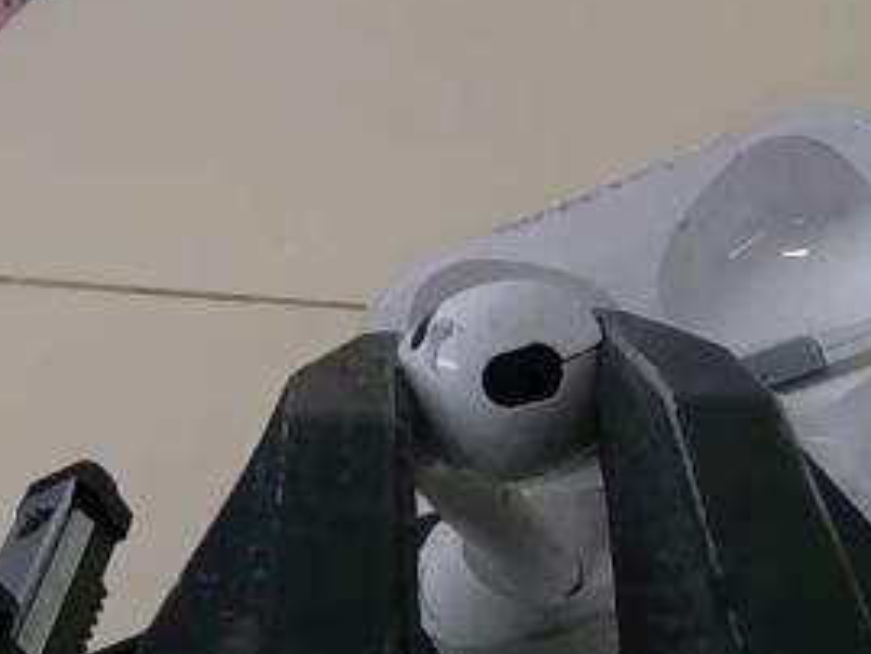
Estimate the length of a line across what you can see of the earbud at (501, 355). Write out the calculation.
Real size ≈ 1.5 cm
Endpoints: (501, 283), (501, 480)
Size in pixels = 480 - 283 = 197 px
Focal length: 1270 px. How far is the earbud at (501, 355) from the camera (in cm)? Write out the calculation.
Depth = focal length · real size / size in pixels = 1270 · 1.5 / 197 = 9.7 cm
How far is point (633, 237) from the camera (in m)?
0.114
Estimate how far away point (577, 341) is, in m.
0.095
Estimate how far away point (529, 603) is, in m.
0.109
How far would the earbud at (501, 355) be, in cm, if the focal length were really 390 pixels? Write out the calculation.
Depth = focal length · real size / size in pixels = 390 · 1.5 / 197 = 3.0 cm
